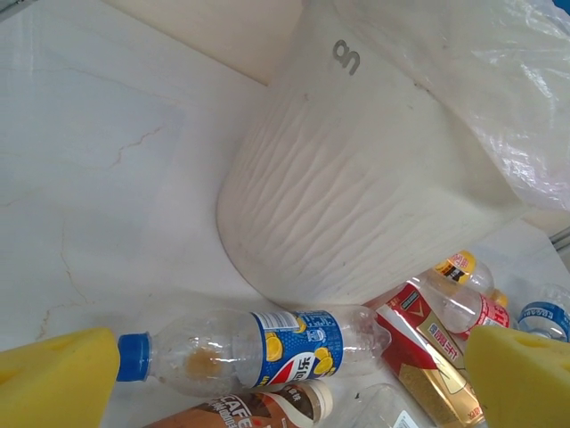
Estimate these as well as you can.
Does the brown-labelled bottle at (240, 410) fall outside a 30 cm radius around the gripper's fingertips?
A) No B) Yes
A
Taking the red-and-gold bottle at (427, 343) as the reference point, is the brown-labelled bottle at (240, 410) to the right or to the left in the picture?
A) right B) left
B
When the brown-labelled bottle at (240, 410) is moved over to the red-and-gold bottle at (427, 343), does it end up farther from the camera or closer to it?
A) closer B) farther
B
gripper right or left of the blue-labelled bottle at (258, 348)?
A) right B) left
A
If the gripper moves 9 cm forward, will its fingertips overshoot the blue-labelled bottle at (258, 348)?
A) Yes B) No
B
